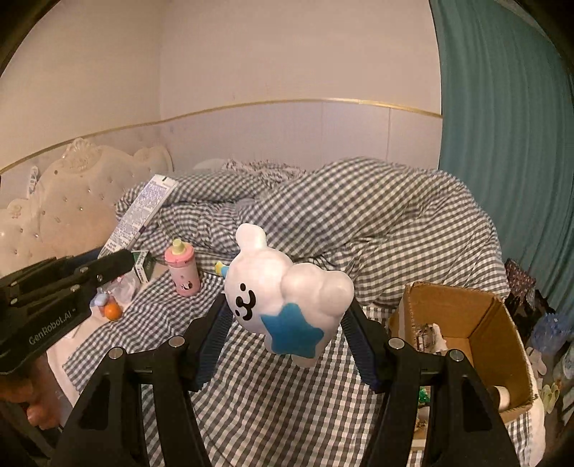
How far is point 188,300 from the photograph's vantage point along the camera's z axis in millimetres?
559

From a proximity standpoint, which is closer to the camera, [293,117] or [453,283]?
[453,283]

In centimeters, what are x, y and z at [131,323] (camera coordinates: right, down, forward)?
(-40.7, 21.4, 44.5)

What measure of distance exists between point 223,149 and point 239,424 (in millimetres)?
1530

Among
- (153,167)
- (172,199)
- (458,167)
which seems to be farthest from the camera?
(153,167)

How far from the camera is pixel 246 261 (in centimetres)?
9.7

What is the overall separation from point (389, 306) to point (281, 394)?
32.2 cm

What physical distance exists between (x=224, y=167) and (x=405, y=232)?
0.89 m

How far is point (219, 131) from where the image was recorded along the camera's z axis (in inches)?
53.80

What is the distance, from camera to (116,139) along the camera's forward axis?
110.6cm

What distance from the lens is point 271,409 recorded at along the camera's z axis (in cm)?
30.0

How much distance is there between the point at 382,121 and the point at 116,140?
69.30 inches

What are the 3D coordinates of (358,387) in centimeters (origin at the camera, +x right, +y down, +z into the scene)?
(13.2, 27.0, 32.9)

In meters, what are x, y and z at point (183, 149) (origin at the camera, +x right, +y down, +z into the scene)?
(-0.823, -0.724, 1.515)

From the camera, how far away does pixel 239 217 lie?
57.6cm

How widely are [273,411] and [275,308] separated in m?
0.34

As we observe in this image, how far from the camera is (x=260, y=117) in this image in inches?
48.93

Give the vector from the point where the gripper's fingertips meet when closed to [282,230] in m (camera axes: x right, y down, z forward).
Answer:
(-0.012, -0.061, 0.398)

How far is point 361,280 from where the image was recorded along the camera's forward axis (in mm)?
499

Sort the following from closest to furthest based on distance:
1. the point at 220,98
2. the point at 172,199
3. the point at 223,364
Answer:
the point at 223,364
the point at 172,199
the point at 220,98

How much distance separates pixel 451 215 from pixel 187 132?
1729mm

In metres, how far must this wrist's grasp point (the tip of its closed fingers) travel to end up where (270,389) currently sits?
0.31

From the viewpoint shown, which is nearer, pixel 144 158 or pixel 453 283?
pixel 453 283

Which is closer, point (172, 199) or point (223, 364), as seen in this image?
point (223, 364)

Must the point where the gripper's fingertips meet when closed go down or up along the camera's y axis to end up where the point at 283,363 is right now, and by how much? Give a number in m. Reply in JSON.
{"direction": "down", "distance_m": 0.205}

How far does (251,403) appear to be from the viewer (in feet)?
1.01

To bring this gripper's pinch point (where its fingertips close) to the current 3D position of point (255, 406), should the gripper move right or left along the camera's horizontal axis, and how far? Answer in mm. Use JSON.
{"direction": "left", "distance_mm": 55}
